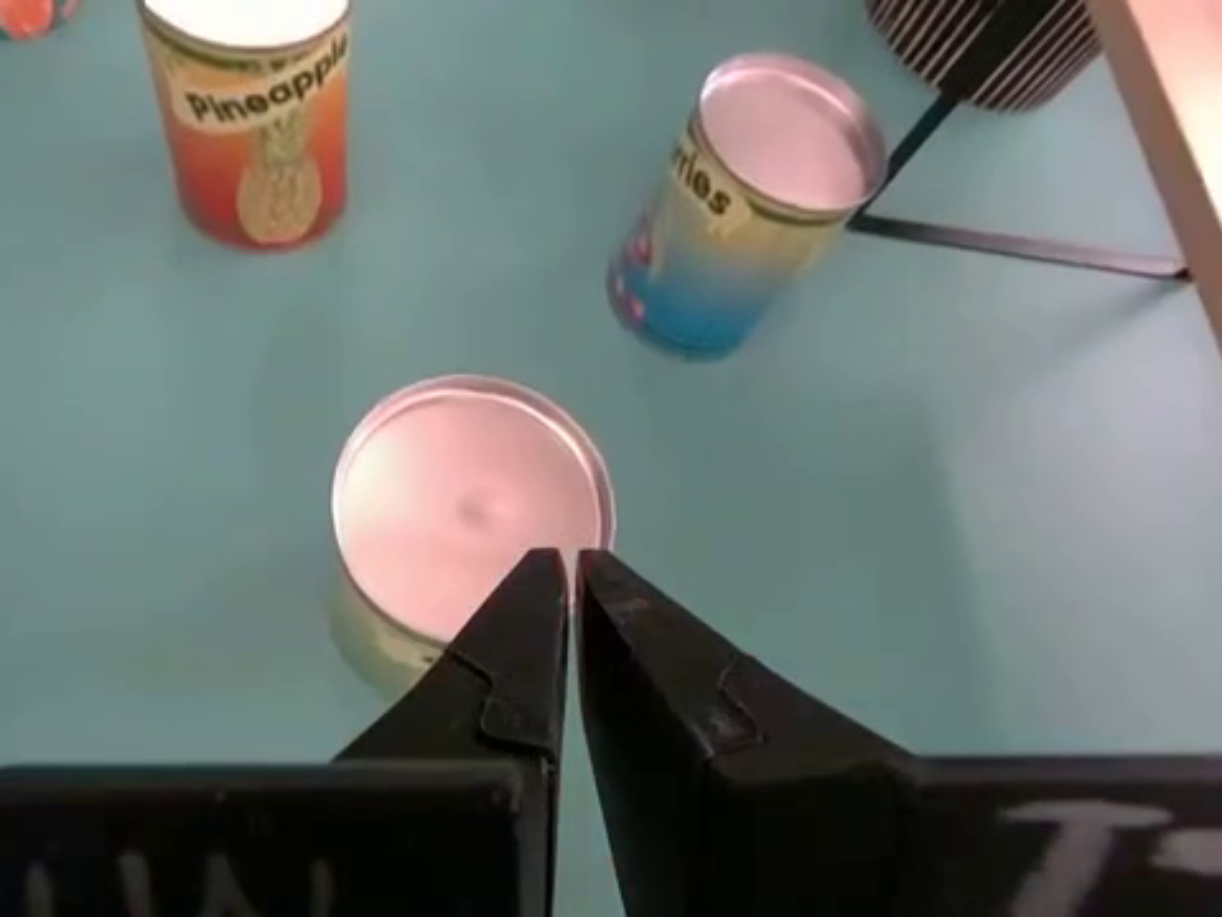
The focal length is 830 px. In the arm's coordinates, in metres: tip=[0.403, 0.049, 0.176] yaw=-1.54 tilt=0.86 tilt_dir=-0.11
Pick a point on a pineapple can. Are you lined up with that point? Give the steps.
Pineapple can: at (248, 115)
Where the gripper would land if it went straight down: (457, 767)
Offset right in the picture ≈ -0.081 m
Offset up in the picture ≈ 0.184 m
Picture right, in the arm's axes = (cos(yaw), sin(yaw)) = (cos(-1.54), sin(-1.54)) = (0.031, -1.000)
Picture up, in the arm's axes = (-sin(yaw), cos(yaw)) = (1.000, 0.031)
Move = offset right · picture right + offset up · picture up = -0.081 · (0.031, -1.000) + 0.184 · (1.000, 0.031) = (0.181, 0.087) m
New position = tip + move = (0.403, 0.049) + (0.181, 0.087) = (0.584, 0.136) m
Length of the move = √(0.181² + 0.087²) = 0.201 m
Lined up (within 0.02 m)? 0.201 ≥ 0.02, so no
